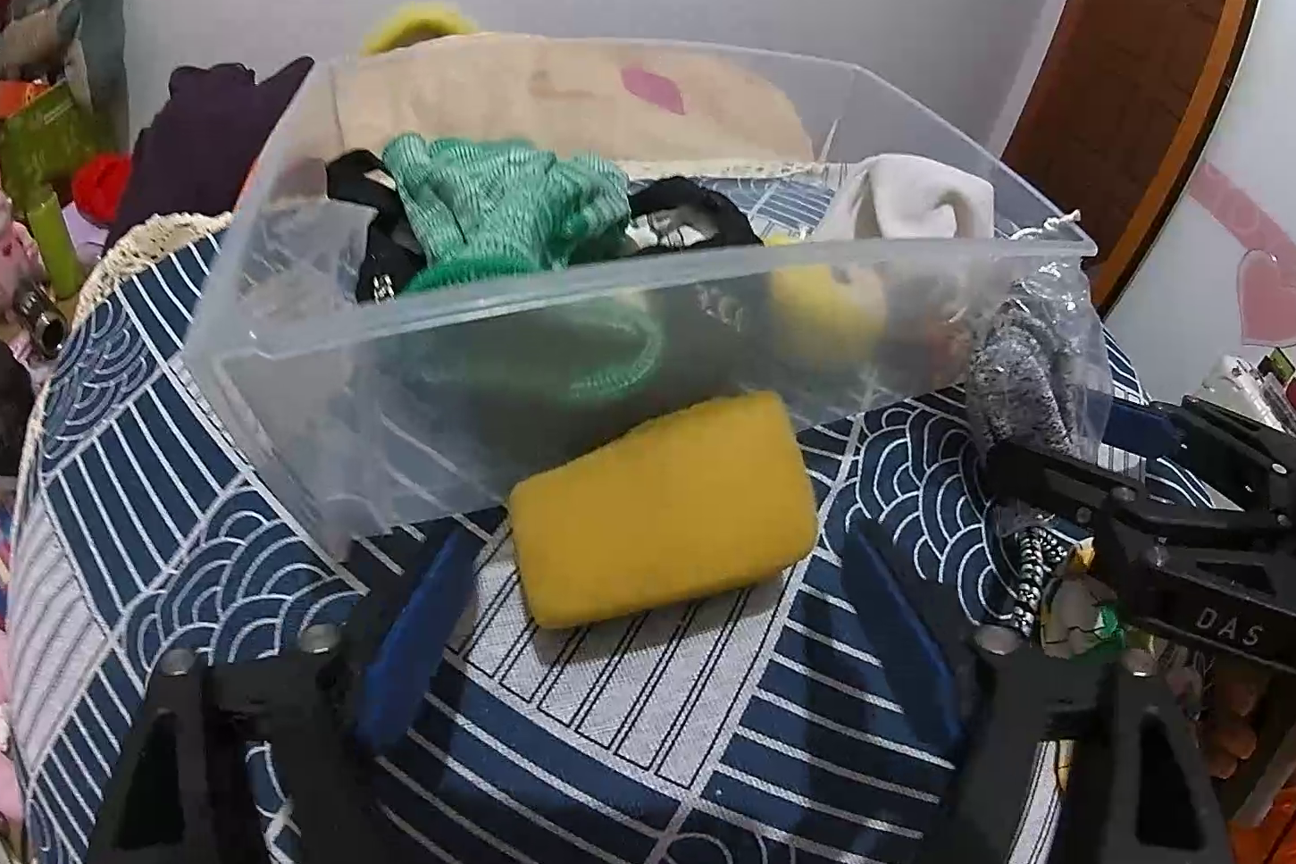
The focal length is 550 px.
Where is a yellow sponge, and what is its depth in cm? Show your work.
Location: (663, 514)
Edge pixels: (634, 429), (685, 601)
Apparent span = √((685 − 634)² + (601 − 429)²) = 179 px
Real span ≈ 3.7 cm
Depth = focal length × real span ÷ apparent span = 550 × 3.7 ÷ 179 = 11.4 cm
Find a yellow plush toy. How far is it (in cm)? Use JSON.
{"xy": [824, 314], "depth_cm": 11.7}
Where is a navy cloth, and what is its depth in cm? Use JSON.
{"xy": [658, 768], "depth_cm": 10.0}
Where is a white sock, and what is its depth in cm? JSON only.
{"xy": [916, 197], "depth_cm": 17.0}
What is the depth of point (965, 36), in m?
1.466
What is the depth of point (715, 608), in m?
0.127
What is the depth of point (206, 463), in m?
0.126
